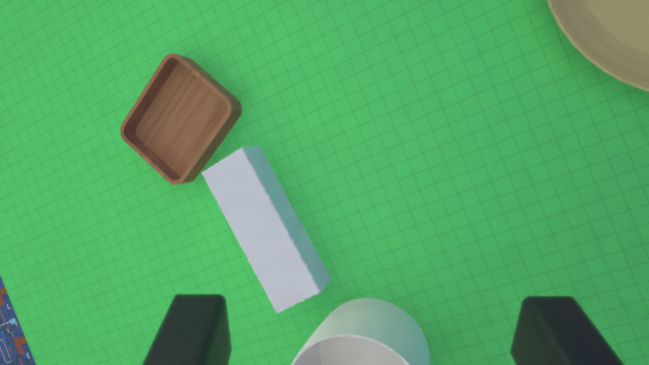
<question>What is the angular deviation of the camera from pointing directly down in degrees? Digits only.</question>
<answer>17</answer>
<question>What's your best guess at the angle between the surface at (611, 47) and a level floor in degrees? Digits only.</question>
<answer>30</answer>
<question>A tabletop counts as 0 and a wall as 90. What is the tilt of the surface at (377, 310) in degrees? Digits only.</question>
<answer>87</answer>
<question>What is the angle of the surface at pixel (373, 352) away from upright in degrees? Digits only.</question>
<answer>90</answer>
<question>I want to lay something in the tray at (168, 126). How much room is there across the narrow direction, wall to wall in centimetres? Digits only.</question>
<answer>6</answer>
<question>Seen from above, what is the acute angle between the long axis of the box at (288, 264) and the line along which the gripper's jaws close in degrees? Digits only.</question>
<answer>60</answer>
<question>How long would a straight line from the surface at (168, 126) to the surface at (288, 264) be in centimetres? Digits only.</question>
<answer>13</answer>
